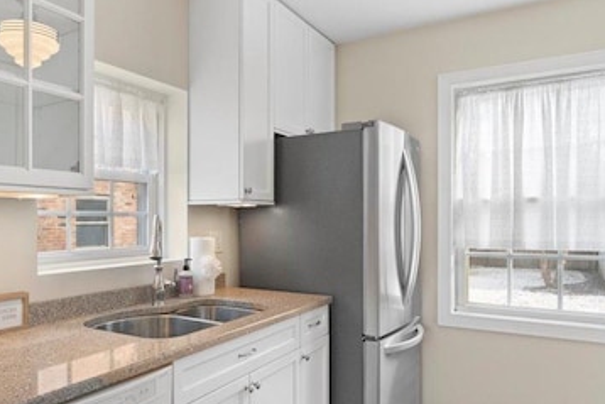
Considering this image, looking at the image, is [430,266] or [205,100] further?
[430,266]

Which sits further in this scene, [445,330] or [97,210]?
[445,330]

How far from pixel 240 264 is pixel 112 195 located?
35.9 inches

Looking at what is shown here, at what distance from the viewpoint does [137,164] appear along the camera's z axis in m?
2.45

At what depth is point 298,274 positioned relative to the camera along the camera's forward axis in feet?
8.96

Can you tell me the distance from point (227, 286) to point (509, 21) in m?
2.29

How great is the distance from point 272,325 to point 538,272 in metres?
1.83

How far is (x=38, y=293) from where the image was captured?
5.77 ft

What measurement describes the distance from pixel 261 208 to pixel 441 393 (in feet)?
5.40

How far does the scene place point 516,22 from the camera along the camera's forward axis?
3158mm

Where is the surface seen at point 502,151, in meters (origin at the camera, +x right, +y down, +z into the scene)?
(1.17, -0.30, 3.19)

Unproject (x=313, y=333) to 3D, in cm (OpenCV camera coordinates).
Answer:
(4, 65, 242)

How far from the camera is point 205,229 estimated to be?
2.71m

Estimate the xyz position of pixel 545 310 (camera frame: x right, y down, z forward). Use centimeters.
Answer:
(139, 64, 309)

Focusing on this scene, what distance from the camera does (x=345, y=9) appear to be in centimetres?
303

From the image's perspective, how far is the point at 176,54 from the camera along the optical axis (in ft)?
8.44

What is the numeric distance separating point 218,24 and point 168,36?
0.90 ft

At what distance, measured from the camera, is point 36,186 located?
1.43 metres

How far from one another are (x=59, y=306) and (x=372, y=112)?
2419mm

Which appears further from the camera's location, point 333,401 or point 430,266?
point 430,266

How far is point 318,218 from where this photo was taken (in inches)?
106
